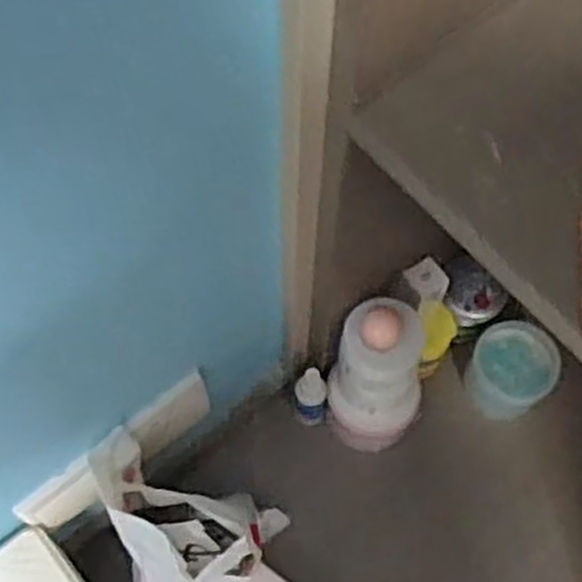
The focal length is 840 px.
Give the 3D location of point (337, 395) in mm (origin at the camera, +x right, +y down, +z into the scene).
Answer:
(44, 98, 781)

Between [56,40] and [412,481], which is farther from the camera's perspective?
[412,481]

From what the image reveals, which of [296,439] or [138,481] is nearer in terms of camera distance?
[138,481]

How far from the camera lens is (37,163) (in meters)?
0.688

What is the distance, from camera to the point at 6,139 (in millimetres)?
666

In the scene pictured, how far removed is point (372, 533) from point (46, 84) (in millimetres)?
515

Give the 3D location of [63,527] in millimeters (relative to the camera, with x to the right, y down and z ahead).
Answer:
(-186, 193, 691)

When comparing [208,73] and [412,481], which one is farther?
[412,481]

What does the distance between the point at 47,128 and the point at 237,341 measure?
27.2 centimetres

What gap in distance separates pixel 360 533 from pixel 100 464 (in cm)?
30.5

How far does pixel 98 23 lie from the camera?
0.667m

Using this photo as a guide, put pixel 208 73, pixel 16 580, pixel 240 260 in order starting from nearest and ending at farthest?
pixel 16 580, pixel 208 73, pixel 240 260

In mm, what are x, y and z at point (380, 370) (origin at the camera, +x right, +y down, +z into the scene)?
(76, 68, 712)

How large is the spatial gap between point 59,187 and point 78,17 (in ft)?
0.458

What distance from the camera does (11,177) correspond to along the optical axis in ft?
2.227

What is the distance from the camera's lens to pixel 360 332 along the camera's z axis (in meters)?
0.686

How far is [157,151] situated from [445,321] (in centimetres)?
31.4

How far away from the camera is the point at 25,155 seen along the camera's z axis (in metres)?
0.681

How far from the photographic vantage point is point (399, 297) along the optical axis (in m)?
0.733

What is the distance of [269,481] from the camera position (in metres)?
0.827

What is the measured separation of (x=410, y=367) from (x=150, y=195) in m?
0.275

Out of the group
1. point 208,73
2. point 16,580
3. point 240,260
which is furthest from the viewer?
point 240,260

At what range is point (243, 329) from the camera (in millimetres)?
821
